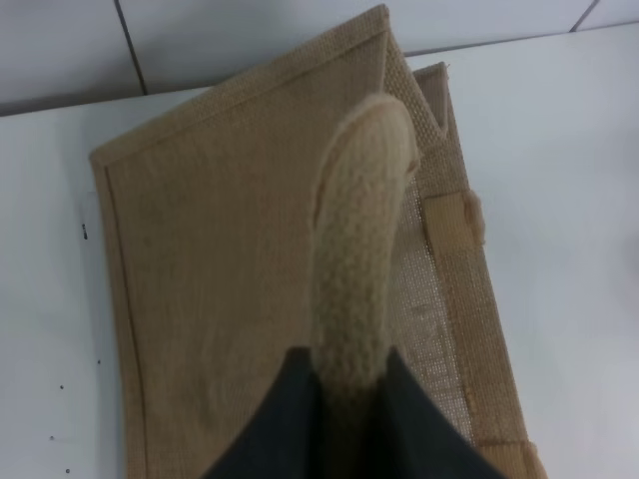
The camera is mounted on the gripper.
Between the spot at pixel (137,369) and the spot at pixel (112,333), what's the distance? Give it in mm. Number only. 38
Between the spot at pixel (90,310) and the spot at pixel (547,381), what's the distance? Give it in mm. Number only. 357
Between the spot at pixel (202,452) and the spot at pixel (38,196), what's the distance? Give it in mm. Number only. 237
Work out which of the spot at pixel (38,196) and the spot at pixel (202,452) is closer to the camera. spot at pixel (202,452)
